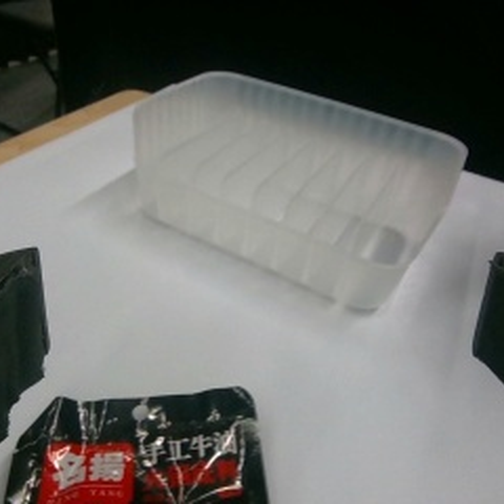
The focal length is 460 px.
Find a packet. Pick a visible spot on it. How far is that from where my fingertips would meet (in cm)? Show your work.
Where the fingertips would meet: at (257, 282), depth ≈ 11.4 cm
Packet: at (166, 448), depth ≈ 22.0 cm
Forward = object depth - fingertip depth = 22.0 - 11.4 = 10.6 cm
Right of the fingertips ≈ -3.5 cm
Down from the fingertips ≈ 8.7 cm
Distance = √(forward² + right² + down²) = √(10.6² + (-3.5)² + 8.7²) = 14.2 cm
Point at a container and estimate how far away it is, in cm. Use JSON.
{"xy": [303, 181], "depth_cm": 41.8}
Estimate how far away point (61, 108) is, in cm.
160.6
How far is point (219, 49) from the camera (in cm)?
94.5
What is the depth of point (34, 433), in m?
0.22
